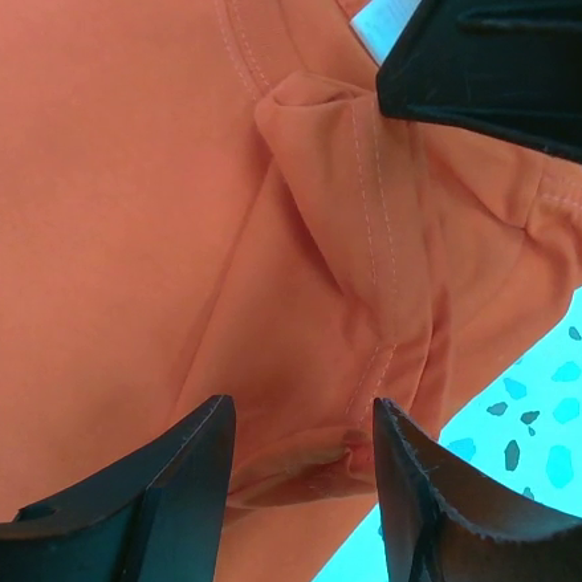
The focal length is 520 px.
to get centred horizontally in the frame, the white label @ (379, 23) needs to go left.
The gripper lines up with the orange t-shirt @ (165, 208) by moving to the left.
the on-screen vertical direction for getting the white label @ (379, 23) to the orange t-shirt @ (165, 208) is down
